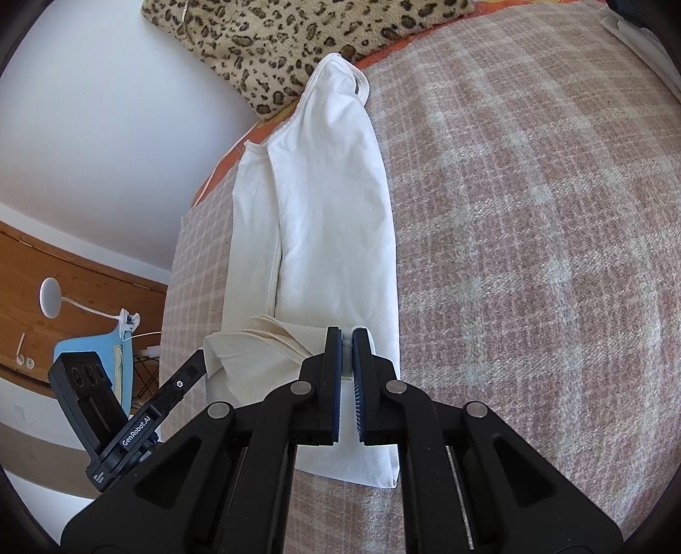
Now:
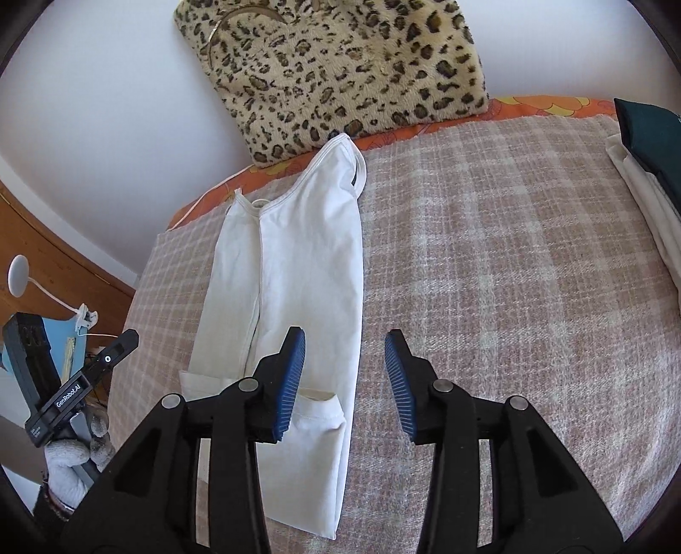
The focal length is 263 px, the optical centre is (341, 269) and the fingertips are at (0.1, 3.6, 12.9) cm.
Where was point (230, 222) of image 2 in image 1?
[243, 170]
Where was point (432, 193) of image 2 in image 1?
[438, 78]
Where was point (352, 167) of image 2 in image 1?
[349, 77]
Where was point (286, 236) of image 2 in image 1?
[297, 157]
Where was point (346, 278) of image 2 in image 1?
[364, 171]
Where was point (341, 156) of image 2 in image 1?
[334, 69]
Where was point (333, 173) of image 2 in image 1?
[328, 83]
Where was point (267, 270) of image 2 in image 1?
[282, 193]
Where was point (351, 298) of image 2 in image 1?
[373, 188]
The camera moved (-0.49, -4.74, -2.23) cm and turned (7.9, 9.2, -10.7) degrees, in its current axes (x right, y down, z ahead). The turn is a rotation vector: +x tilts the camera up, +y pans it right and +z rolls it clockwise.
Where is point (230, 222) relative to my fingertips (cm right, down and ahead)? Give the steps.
In image 1: (243, 170)
Lens distortion: too large to triangulate
Depth ~ 30.3 cm
Right of the camera ~ -13.9 cm
Down from the camera ~ -5.8 cm
Offset = (right, down, depth) - fingertips = (-13.9, -5.8, 30.3) - (0.1, 3.6, 12.9) = (-14.0, -9.4, 17.4) cm
Would the fingertips close on that exact spot? no
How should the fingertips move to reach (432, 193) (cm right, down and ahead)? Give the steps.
In image 1: (438, 78)
Lens distortion: too large to triangulate
Depth ~ 21.1 cm
Right of the camera ~ 7.8 cm
Down from the camera ~ -6.6 cm
Offset = (right, down, depth) - fingertips = (7.8, -6.6, 21.1) - (0.1, 3.6, 12.9) = (7.7, -10.2, 8.2) cm
Would the fingertips close on that exact spot? no
